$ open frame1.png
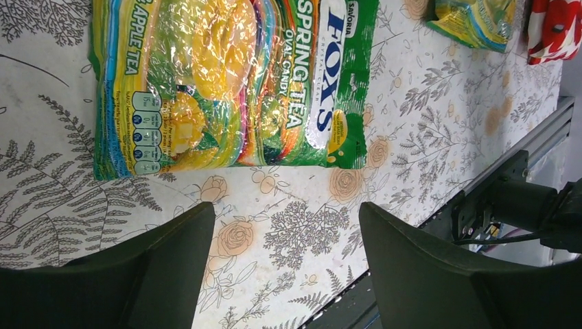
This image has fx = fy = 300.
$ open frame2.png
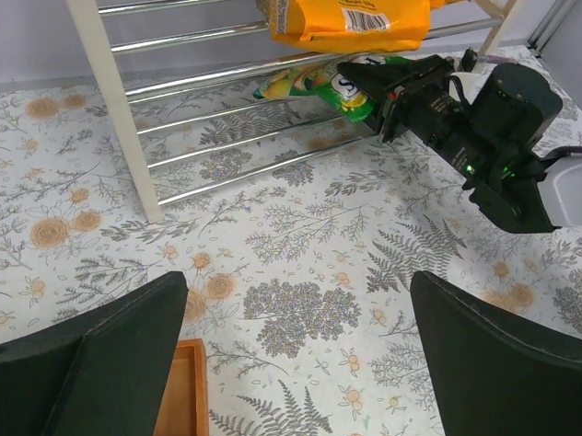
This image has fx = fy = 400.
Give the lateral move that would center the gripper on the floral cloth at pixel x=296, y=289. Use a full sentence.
The left-right offset of the floral cloth at pixel x=296, y=289 with respect to the end effector is 9 mm to the left.
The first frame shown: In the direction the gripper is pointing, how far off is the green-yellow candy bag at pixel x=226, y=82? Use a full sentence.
The fingertips would draw level with the green-yellow candy bag at pixel x=226, y=82 after a forward move of 49 mm.
